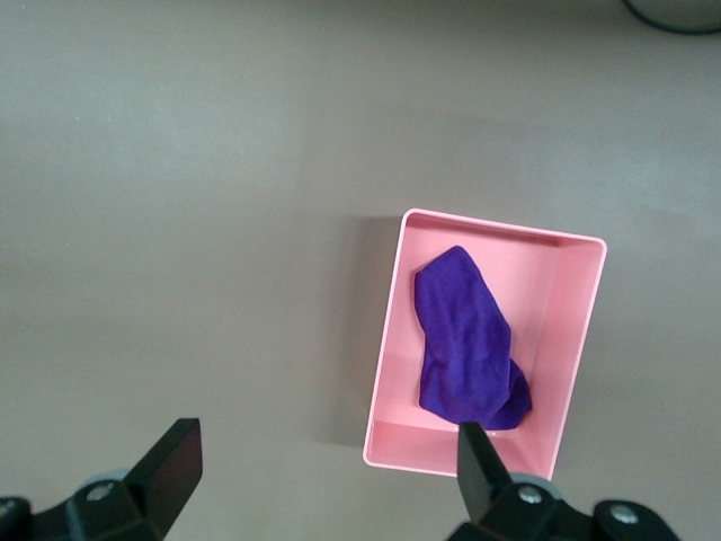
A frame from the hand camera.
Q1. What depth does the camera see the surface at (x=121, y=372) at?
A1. Somewhere near 621 millimeters.

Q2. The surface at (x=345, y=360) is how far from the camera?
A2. Roughly 620 millimeters from the viewpoint.

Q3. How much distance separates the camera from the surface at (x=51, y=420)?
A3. I'd say 632 millimeters.

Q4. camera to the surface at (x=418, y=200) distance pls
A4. It's about 587 millimeters away.

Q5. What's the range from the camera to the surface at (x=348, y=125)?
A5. Close to 573 millimeters.

